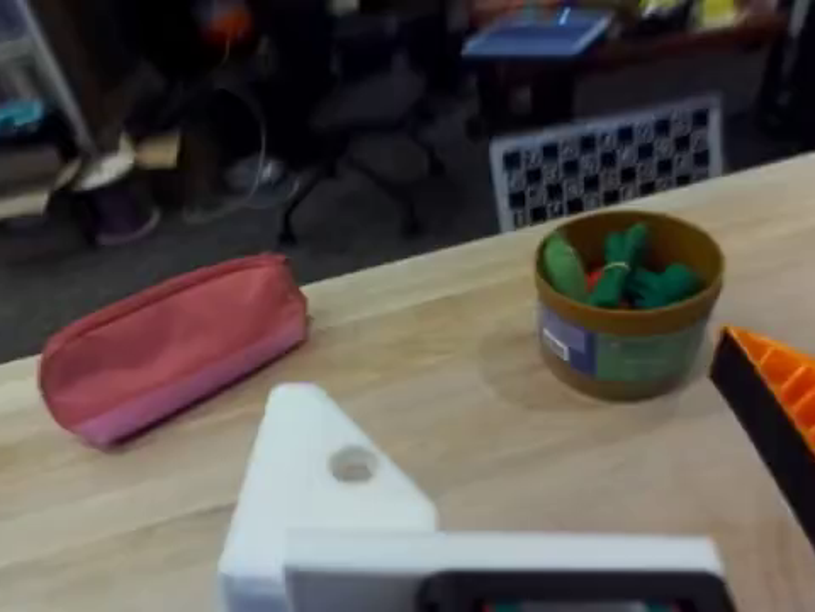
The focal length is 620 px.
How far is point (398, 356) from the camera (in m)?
0.575
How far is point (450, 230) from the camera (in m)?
2.447
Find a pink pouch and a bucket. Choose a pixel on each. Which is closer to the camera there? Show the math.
Pink pouch: pixel (170, 345), depth: about 55.3 cm
Bucket: pixel (629, 347), depth: about 44.3 cm
Comparison: 44.3 < 55.3
Answer: bucket
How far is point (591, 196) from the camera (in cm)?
167.0
